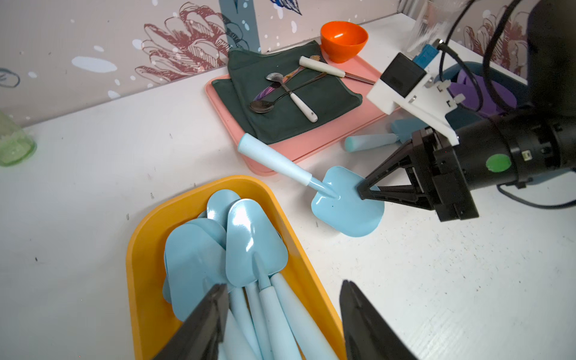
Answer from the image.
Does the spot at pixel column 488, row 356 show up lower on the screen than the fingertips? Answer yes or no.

Yes.

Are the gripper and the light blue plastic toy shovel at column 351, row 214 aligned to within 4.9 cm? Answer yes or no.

No.

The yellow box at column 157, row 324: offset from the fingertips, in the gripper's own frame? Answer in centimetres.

Left by 12.4 cm; down by 12.3 cm; forward by 5.2 cm.

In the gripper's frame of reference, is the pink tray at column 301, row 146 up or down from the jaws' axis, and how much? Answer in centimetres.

Down by 3.4 cm.

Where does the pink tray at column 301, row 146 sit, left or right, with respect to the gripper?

Right.

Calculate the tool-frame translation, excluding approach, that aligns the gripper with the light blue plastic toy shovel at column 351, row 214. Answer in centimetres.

Right by 8.6 cm; down by 7.1 cm.

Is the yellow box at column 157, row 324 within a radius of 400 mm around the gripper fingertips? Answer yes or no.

Yes.

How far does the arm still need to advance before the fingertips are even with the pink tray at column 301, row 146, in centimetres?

28.7 cm.

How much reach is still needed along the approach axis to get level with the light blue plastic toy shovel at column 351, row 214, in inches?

5.9 in.

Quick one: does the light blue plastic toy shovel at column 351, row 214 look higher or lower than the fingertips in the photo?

Higher.

